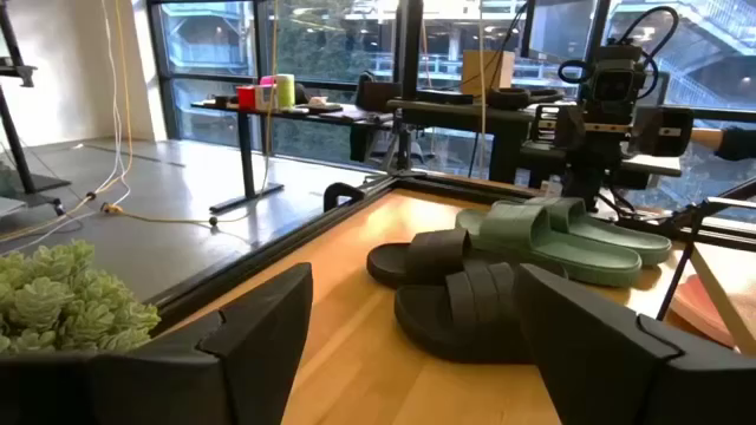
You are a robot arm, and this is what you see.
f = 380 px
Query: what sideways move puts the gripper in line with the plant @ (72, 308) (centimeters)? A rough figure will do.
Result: 19 cm left
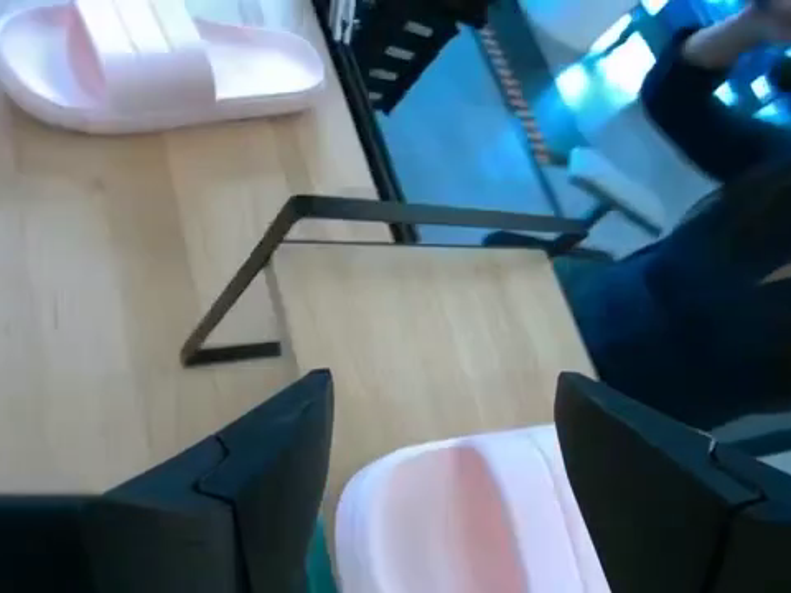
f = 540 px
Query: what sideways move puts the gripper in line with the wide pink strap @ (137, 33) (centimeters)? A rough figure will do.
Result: 19 cm left
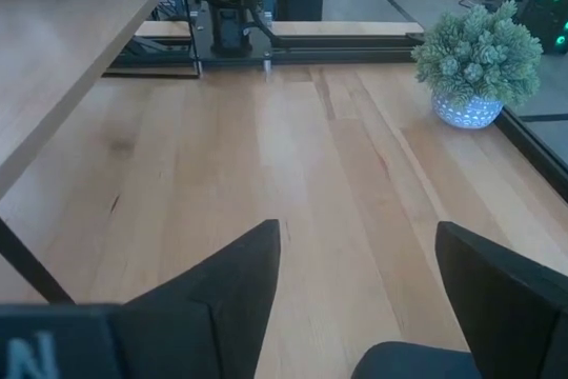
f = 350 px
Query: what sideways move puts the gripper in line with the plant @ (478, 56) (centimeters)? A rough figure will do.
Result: 16 cm right
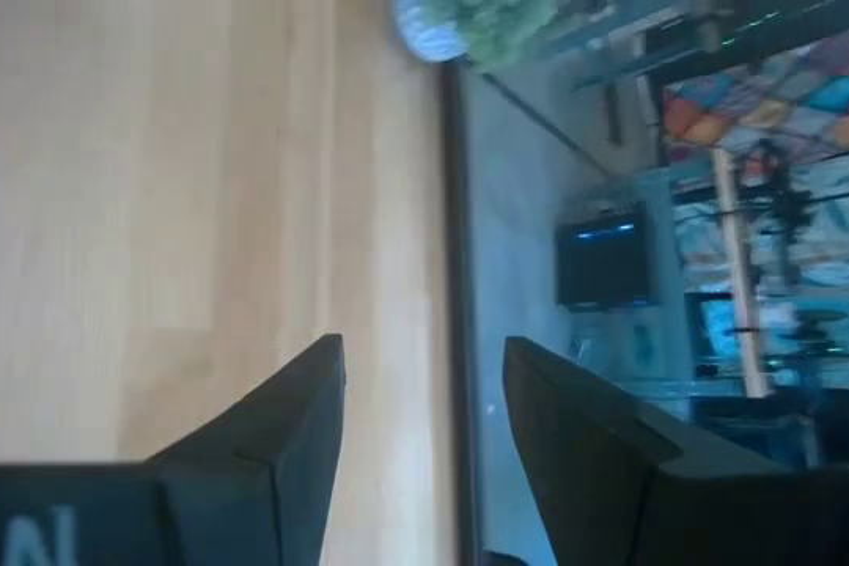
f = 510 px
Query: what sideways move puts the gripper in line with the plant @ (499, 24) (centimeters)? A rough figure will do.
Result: 8 cm right
